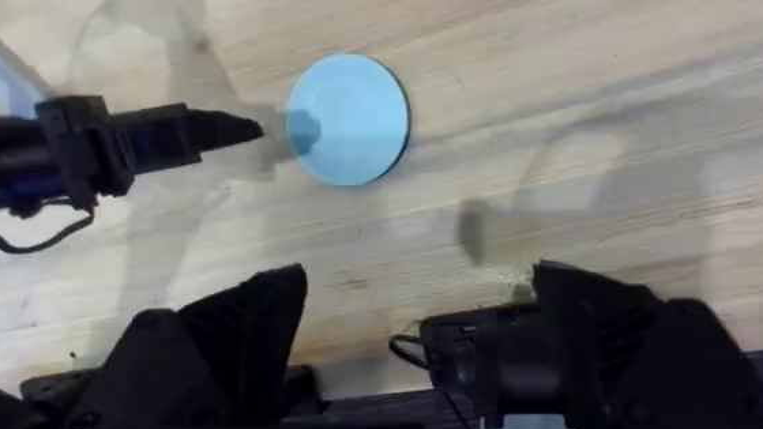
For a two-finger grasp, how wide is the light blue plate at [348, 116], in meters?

The light blue plate at [348, 116]: about 0.115 meters.

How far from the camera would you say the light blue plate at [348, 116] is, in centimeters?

Somewhere near 44.3 centimeters.

